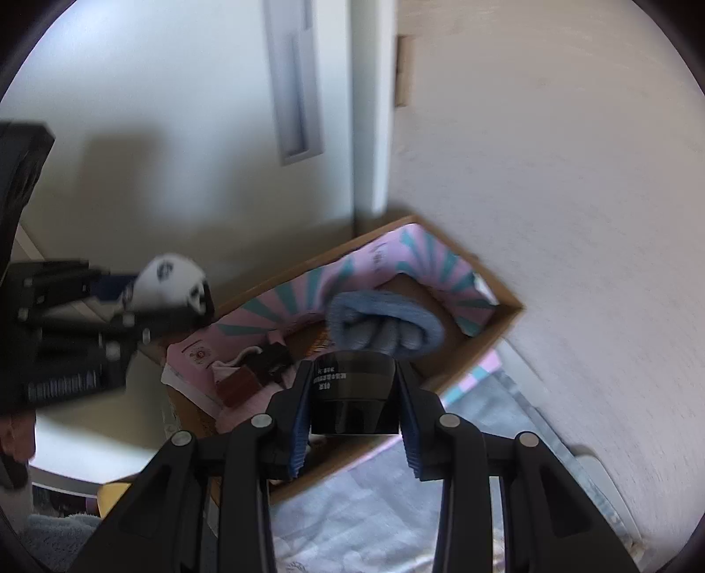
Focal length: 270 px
The camera is separated from the spot at pixel [267, 340] by 11.4 inches.
From the viewpoint of this photo, the black jar at [353, 392] is 3.6 inches away.
The depth at the spot at pixel [335, 262] is 11.1 inches.
